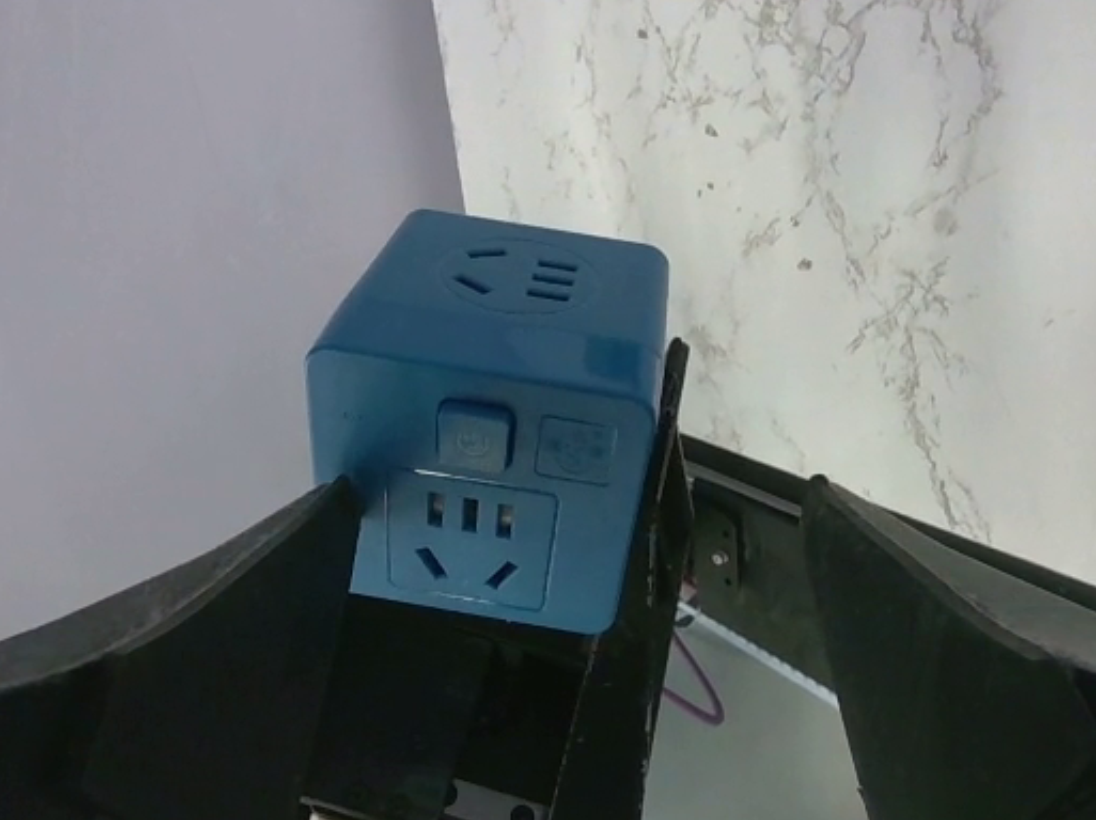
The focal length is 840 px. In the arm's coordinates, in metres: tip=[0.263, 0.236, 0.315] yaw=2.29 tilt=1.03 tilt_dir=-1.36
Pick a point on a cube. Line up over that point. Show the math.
Cube: at (496, 430)
Going straight down, the gripper lands at: (577, 496)
Error right in the picture ≈ -0.003 m
Error up in the picture ≈ 0.017 m
Picture right, in the arm's axes = (cos(yaw), sin(yaw)) = (cos(2.29), sin(2.29)) = (-0.659, 0.752)
Picture up, in the arm's axes = (-sin(yaw), cos(yaw)) = (-0.752, -0.659)
Move = error right × picture right + error up × picture up = -0.003 × (-0.659, 0.752) + 0.017 × (-0.752, -0.659) = (-0.011, -0.013) m
Goal = tip + move = (0.263, 0.236) + (-0.011, -0.013) = (0.252, 0.223) m
Length of the move = √((-0.011)² + (-0.013)²) = 0.017 m
Already lined up (within 0.02 m)? 0.017 < 0.02, so yes
